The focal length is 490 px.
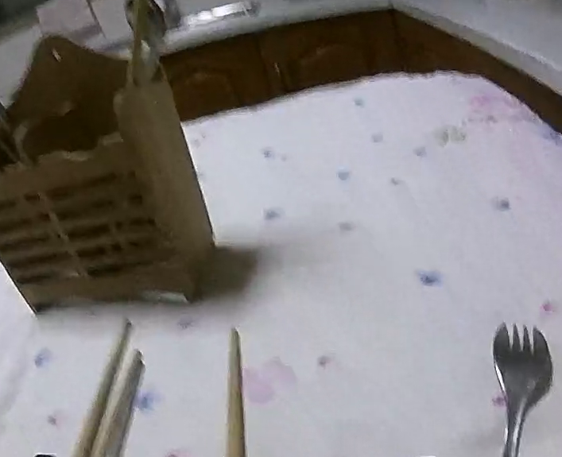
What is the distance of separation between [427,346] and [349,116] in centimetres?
32.7

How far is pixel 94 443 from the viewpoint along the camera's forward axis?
21.9 centimetres

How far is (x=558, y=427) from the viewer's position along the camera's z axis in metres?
0.176

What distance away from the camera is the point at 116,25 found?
1.658 metres

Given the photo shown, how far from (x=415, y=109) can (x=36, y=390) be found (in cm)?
43.3

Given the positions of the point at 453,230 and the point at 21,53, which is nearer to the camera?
the point at 453,230

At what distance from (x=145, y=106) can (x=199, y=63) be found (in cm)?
104.2

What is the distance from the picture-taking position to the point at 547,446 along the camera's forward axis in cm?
17.0

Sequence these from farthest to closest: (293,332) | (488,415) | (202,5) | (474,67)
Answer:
(202,5)
(474,67)
(293,332)
(488,415)

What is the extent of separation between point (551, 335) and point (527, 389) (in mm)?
42

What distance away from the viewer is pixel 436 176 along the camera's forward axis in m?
0.375

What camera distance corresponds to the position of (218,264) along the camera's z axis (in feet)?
1.096

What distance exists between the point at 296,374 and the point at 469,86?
42.8 centimetres

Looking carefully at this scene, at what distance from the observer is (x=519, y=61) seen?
519mm

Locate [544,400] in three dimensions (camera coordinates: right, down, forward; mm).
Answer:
(122, 71, 189)

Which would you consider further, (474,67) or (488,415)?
(474,67)

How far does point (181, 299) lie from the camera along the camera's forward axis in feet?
1.012

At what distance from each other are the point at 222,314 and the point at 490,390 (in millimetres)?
160

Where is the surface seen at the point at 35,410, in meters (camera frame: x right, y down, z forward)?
(-0.144, 0.102, 0.246)

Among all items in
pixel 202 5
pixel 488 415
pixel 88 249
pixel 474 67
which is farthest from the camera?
pixel 202 5

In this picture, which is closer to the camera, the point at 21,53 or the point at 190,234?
the point at 190,234

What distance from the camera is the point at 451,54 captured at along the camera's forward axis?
79.6 cm

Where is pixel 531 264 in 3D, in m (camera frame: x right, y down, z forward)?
(0.151, 0.015, 0.268)
